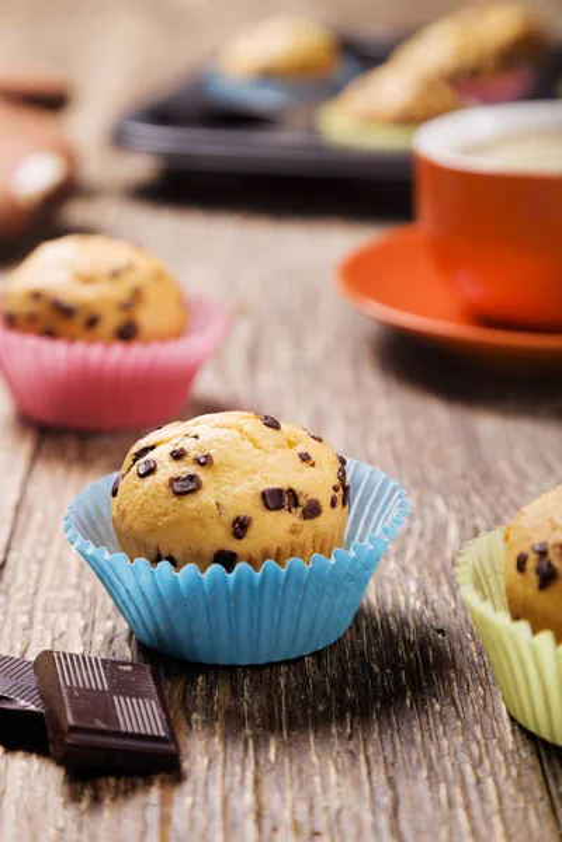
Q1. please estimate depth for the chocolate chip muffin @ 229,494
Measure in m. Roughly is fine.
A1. 0.41

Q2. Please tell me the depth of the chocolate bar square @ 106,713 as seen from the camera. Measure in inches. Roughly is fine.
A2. 15

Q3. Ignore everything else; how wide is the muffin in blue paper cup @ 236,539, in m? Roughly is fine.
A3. 0.07

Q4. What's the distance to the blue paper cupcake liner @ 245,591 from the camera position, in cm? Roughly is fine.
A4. 41

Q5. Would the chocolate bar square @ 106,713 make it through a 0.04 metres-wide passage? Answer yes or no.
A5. Yes.

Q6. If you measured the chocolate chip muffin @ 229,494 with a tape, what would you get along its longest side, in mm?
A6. 52

